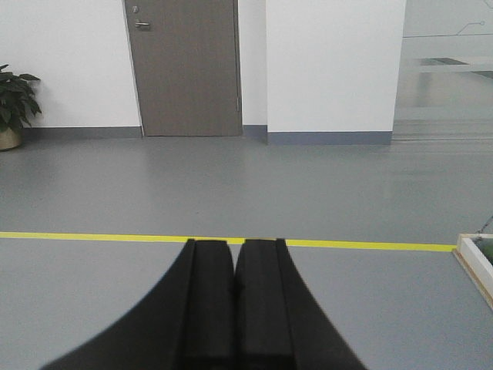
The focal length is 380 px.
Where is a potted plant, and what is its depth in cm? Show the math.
Pixel: (18, 102)
Endpoints: (20, 75), (20, 143)
Size in the image = 143 - 75 = 68 px
Physical size ≈ 58.5 cm
Depth = focal length · physical size / size in the image = 380 · 58.5 / 68 = 326.9 cm
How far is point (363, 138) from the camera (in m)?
2.982
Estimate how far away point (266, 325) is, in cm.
9.2
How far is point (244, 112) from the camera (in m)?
3.264
